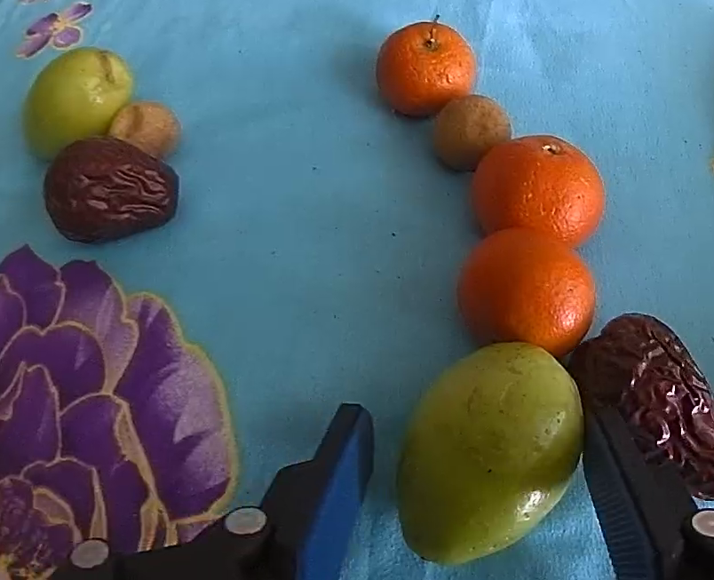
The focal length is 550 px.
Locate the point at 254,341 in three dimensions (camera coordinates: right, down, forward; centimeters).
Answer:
(-2.8, 1.4, 14.6)

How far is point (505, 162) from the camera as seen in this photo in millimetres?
144

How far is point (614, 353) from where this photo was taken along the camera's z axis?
0.387 ft

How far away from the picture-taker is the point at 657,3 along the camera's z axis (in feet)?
0.737

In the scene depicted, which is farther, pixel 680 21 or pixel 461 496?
pixel 680 21

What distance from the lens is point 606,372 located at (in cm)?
11.7

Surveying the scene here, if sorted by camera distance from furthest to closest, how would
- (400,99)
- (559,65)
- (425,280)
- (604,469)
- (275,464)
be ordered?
(559,65), (400,99), (425,280), (275,464), (604,469)

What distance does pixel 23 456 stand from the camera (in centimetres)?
12.9

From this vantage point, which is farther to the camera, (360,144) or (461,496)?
(360,144)

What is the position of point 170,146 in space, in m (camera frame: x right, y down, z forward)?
(-0.067, -0.049, 0.179)

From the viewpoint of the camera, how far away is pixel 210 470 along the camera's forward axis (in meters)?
0.129

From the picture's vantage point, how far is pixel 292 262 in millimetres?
159

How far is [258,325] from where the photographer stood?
0.148 m

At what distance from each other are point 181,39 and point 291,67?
0.057m

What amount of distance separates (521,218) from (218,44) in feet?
0.492

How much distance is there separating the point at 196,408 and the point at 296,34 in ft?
0.506

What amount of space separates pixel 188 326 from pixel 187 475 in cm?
4.1

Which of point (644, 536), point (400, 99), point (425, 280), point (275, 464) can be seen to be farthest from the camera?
point (400, 99)

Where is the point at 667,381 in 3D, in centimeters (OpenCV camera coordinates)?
(7.1, 2.2, 11.0)

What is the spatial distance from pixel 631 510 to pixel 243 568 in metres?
0.063

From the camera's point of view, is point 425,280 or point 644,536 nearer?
point 644,536

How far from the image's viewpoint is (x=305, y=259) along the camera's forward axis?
0.522 feet

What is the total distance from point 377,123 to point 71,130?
0.110 m
